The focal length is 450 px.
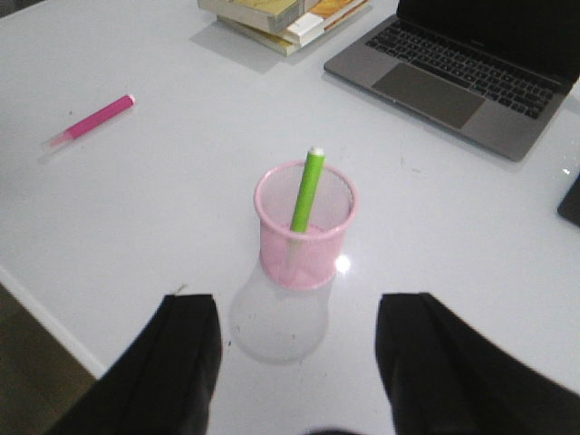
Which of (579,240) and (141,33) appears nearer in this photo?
(579,240)

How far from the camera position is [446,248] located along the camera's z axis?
0.476 meters

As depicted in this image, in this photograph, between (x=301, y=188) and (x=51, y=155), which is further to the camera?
(x=51, y=155)

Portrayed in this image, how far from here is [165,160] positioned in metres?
0.539

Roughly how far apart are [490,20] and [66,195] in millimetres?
635

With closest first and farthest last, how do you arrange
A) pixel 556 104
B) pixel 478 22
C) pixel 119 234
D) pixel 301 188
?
1. pixel 301 188
2. pixel 119 234
3. pixel 556 104
4. pixel 478 22

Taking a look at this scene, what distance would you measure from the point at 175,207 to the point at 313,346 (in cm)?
21.5

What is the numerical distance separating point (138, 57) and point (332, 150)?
333 millimetres

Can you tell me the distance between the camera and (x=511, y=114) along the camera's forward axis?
605 mm

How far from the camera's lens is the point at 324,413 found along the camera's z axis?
0.370 m

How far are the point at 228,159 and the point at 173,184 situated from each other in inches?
2.89

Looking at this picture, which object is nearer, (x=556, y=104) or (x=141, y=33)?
(x=556, y=104)

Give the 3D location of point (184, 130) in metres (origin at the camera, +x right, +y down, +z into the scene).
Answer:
(-0.132, -0.098, 0.573)

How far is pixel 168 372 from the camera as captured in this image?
84 millimetres

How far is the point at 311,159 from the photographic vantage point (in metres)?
0.391

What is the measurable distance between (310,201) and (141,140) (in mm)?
264

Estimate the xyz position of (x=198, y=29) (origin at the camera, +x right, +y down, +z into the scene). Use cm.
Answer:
(-14.2, -28.5, 72.1)

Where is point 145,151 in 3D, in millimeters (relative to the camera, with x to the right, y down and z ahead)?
(-173, -68, 547)

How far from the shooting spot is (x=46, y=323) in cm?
41.1

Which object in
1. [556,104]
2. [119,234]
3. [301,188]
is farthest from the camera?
[556,104]

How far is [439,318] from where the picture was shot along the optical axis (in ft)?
0.321

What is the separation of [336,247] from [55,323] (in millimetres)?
264

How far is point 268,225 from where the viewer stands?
36.4cm
